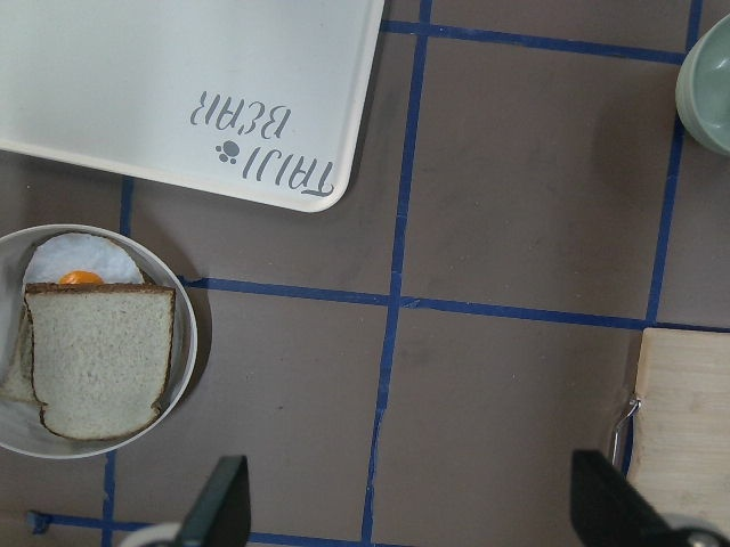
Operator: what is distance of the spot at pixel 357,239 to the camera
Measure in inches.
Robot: 18.7
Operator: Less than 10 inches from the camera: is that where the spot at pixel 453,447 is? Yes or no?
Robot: no
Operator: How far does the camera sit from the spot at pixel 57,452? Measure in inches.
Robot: 18.8
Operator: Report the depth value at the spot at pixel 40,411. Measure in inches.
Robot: 18.6
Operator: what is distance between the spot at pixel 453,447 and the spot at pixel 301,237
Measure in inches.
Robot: 9.5
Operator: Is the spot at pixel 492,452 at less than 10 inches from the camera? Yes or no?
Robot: no
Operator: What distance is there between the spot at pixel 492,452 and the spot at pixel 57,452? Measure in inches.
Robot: 15.6
